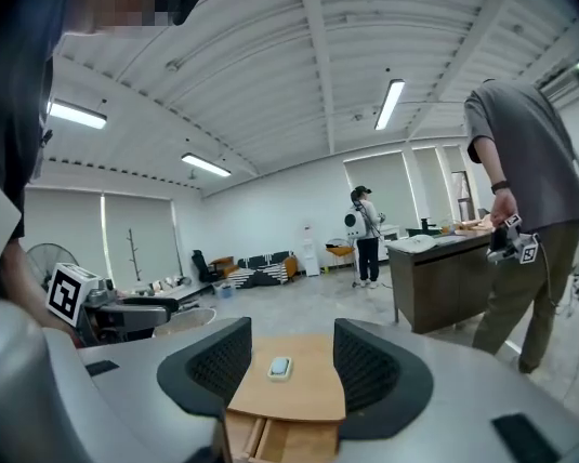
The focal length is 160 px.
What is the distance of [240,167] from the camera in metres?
3.291

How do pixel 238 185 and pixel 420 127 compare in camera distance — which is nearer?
pixel 420 127

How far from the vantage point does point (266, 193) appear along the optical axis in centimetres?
406.9

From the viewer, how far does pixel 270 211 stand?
4047 millimetres

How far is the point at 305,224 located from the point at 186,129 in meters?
2.969

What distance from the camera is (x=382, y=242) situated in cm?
304.2

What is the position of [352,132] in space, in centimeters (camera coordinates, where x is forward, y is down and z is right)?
(302.5, -209.5, 130.6)

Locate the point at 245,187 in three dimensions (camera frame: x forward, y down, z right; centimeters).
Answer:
(421.4, -117.3, -118.2)

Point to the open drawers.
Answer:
(284, 442)

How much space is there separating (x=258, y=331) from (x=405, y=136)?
473.3 centimetres

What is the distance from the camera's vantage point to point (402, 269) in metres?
1.031

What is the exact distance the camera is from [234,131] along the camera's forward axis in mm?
2400

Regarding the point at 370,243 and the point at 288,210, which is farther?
the point at 288,210

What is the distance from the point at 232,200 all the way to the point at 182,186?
1394 mm

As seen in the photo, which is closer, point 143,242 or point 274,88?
point 274,88

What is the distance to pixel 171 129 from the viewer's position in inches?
67.10

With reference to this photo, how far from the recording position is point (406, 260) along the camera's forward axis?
932mm

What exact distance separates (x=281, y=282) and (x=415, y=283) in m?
2.696
